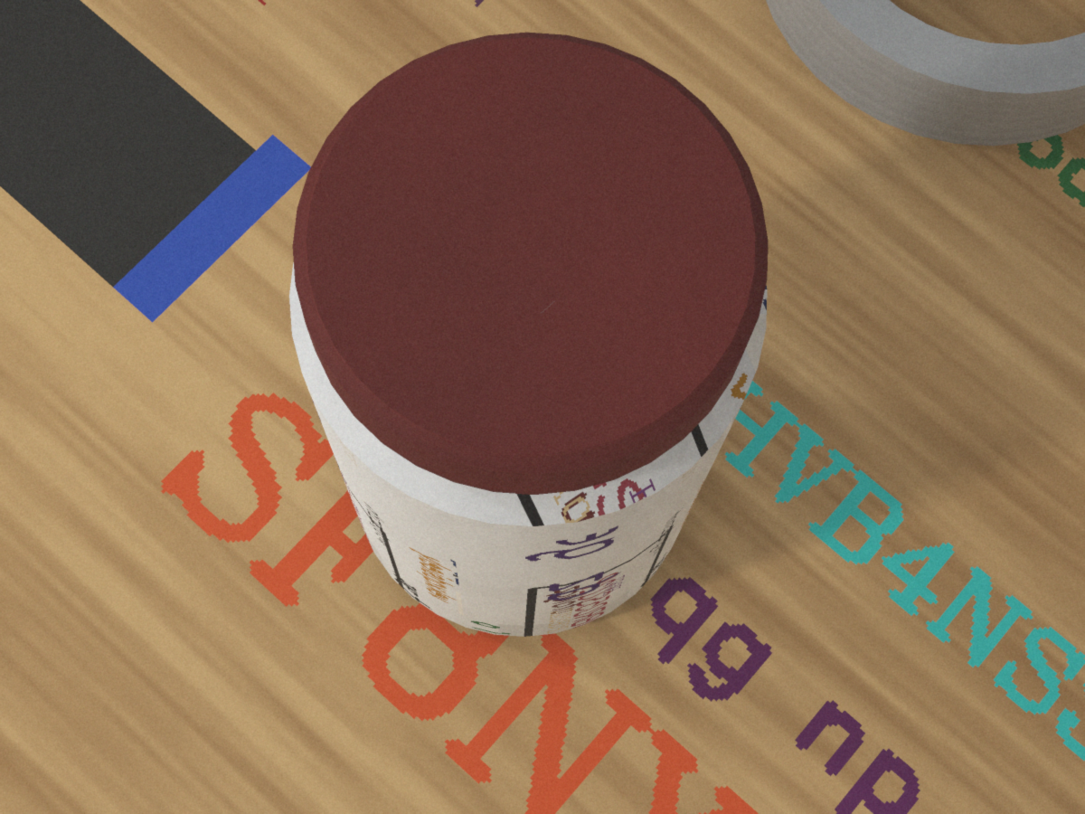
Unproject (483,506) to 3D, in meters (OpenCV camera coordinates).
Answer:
(-0.008, 0.014, 0.216)

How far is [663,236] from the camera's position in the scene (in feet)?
0.68

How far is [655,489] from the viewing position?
8.59 inches

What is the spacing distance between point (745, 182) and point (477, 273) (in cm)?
3.8

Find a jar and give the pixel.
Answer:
(527, 321)

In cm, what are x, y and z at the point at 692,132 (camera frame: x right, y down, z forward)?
(2.0, -3.7, 21.2)

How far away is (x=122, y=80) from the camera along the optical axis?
1.150 feet

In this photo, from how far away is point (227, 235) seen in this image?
340 mm

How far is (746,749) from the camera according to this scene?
311mm

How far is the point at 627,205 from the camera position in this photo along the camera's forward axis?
0.21m

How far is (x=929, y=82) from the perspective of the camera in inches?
13.01

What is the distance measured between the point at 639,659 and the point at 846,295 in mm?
90

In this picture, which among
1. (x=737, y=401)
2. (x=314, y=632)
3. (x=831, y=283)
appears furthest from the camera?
(x=831, y=283)

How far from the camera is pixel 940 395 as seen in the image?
334mm

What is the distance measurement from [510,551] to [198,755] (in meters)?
0.11

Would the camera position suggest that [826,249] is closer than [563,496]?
No

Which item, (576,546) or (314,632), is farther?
(314,632)
